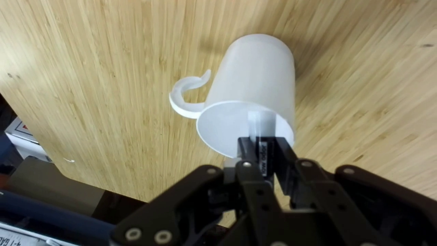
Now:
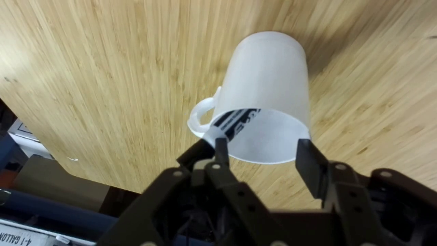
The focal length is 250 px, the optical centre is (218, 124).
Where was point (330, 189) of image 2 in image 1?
on the gripper
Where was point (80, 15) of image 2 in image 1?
[88, 13]
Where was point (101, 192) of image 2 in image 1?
[95, 196]
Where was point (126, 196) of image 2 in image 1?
[120, 201]
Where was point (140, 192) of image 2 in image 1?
[135, 197]
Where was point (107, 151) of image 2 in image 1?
[104, 153]
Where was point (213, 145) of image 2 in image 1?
moved
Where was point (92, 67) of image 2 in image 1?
[96, 66]
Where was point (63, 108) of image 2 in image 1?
[64, 106]
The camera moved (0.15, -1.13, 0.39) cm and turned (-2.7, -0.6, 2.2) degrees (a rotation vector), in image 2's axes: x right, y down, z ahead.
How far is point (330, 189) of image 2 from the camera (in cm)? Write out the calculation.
Same point in image 1: it moves with the camera, so can't triangulate
Estimated depth: about 11.2 cm
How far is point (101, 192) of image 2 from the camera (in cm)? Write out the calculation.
Same point in image 1: (95, 196)
Lens distortion: small
Without the rotation = (95, 196) rotated by (2.7, 0.6, -2.2) degrees = (102, 188)
Disparity in y = 188 - 192 = -4 px, too small to triangulate
Estimated depth: about 82.0 cm
